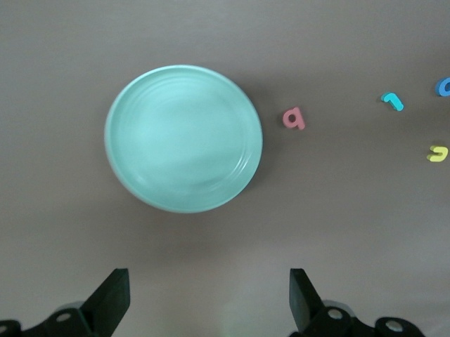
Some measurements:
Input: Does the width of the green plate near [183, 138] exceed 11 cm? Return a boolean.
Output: true
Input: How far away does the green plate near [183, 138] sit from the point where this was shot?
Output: about 36.3 cm
